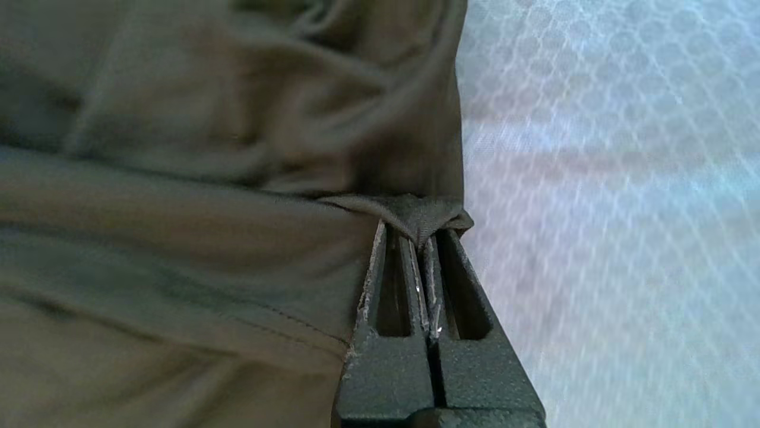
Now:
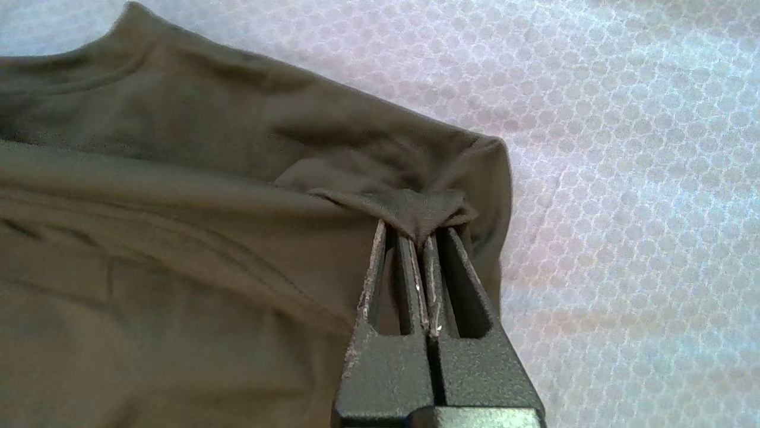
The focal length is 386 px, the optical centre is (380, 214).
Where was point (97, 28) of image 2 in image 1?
out of view
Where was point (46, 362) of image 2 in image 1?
out of view
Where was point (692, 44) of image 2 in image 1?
out of view
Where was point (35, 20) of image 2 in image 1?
out of view
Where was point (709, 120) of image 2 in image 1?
out of view
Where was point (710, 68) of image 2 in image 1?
out of view
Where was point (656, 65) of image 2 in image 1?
out of view
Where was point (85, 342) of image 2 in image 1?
out of view
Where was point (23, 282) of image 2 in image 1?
out of view
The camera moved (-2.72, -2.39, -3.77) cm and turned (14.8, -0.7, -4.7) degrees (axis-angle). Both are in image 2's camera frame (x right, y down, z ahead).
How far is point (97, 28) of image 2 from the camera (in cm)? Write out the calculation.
Match in image 1: out of view, so can't triangulate
Depth ≈ 20.4 cm
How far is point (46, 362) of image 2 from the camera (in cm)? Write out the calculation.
Match in image 1: out of view, so can't triangulate
Depth ≈ 16.7 cm
